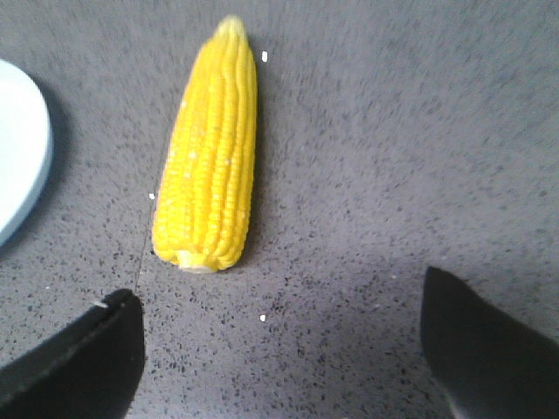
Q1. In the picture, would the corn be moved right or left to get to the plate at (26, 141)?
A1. left

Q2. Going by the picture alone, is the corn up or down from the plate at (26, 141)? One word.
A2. down

